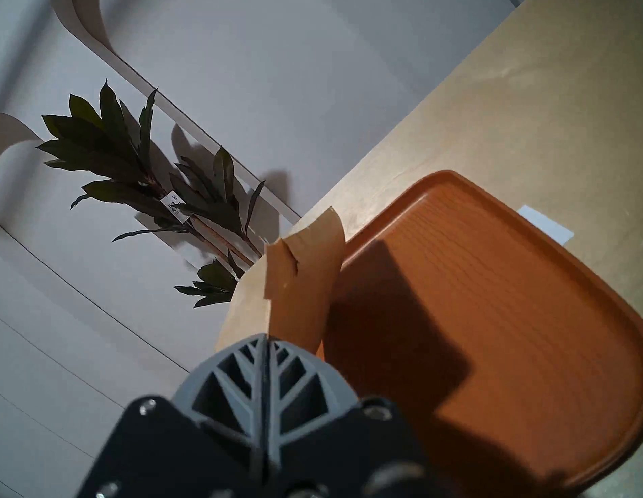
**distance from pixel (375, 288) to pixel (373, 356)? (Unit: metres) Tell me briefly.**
It comes to 0.06 meters.

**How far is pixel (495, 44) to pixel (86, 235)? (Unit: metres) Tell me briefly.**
About 1.94 meters.

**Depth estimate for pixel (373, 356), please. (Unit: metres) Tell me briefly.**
The depth is 0.19 meters.

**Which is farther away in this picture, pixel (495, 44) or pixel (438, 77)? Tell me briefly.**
Pixel (438, 77) is deeper.

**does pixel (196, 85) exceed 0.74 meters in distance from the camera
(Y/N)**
Y

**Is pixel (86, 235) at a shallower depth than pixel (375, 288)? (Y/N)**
N

